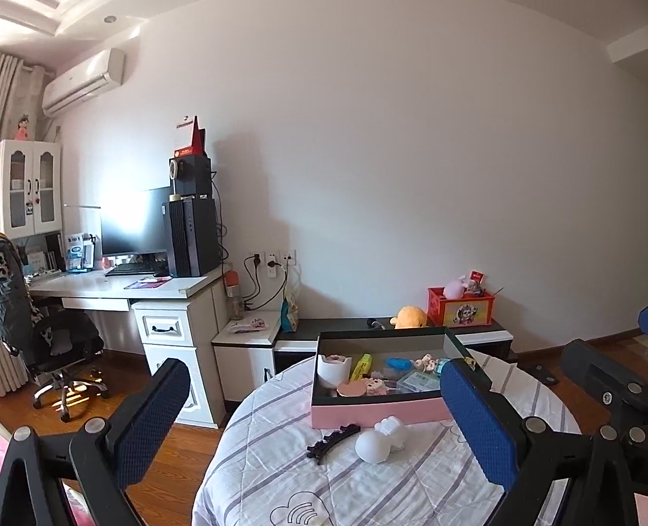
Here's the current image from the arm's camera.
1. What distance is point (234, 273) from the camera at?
156cm
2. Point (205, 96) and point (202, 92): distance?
4cm
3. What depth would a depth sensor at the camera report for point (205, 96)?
150cm
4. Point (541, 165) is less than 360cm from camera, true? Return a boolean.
True
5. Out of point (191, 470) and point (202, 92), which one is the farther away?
Point (202, 92)
